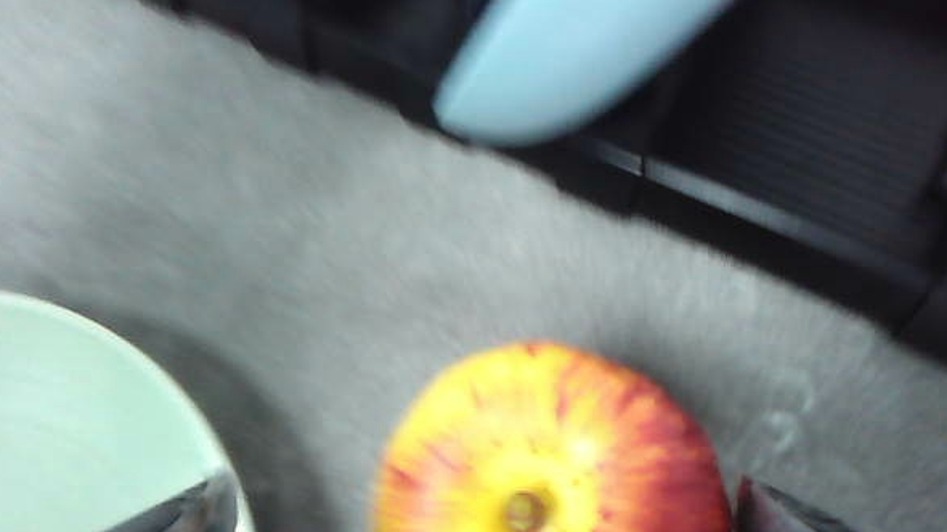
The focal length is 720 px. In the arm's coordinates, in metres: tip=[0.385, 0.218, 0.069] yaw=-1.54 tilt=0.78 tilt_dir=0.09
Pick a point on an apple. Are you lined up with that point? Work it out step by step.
Apple: at (557, 519)
Where the gripper would land if lowered straight down: (488, 494)
Gap right in the picture ≈ 0.013 m
Gap up in the picture ≈ -0.006 m
Picture right, in the arm's axes = (cos(yaw), sin(yaw)) = (cos(-1.54), sin(-1.54)) = (0.031, -1.000)
Picture up, in the arm's axes = (-sin(yaw), cos(yaw)) = (1.000, 0.031)
Move = gap right * picture right + gap up * picture up = 0.013 * (0.031, -1.000) + (-0.006) * (1.000, 0.031) = (-0.006, -0.013) m
Goal = tip + move = (0.385, 0.218) + (-0.006, -0.013) = (0.379, 0.205) m
Length of the move = sqrt((-0.006)^2 + (-0.013)^2) = 0.014 m
Lined up (within 0.02 m)? 0.014 < 0.02, so yes
